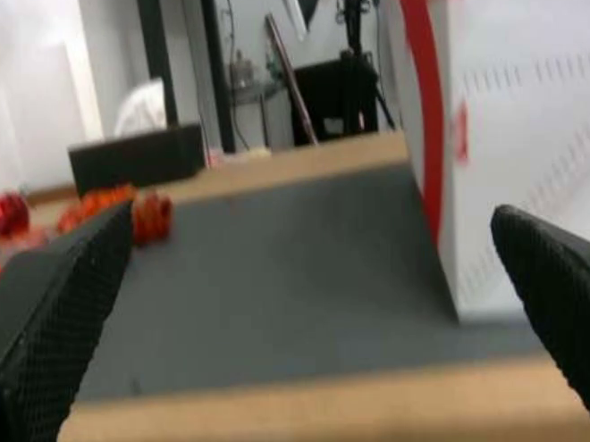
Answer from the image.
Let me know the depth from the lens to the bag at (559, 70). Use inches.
8.0 in
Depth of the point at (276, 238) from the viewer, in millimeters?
416 mm
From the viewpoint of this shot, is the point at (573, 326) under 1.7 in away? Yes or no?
No
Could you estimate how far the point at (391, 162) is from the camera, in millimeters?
603 mm
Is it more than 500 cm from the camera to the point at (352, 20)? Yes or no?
No
